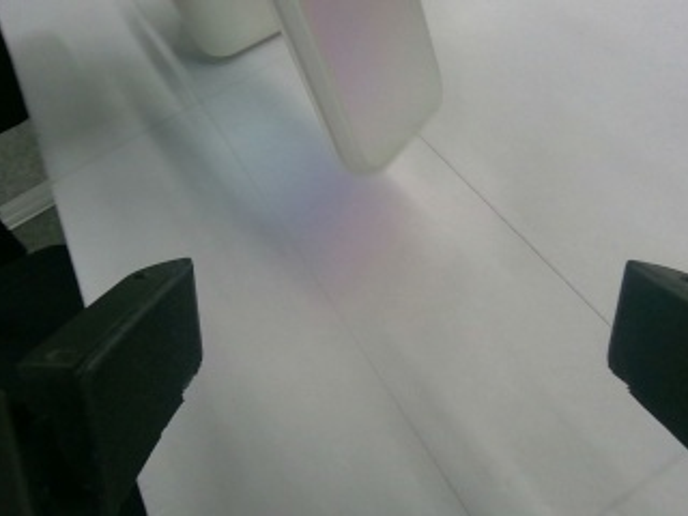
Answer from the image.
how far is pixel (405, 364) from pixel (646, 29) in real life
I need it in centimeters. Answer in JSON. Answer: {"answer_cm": 24.7}
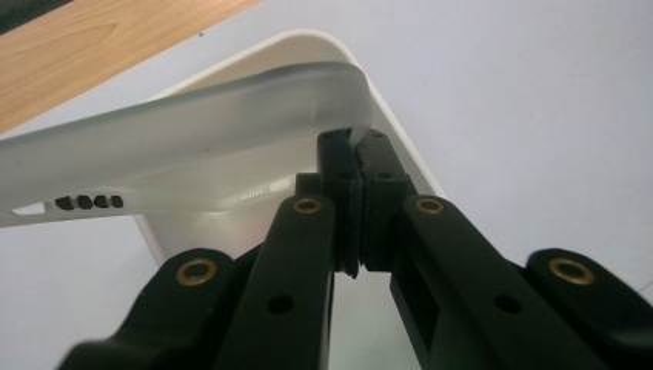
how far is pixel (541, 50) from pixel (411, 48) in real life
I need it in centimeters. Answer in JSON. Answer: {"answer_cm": 9.1}
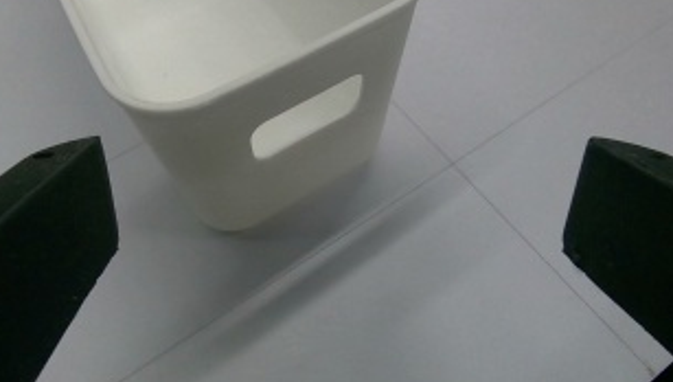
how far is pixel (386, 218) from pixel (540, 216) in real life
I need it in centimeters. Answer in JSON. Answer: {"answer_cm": 6.4}
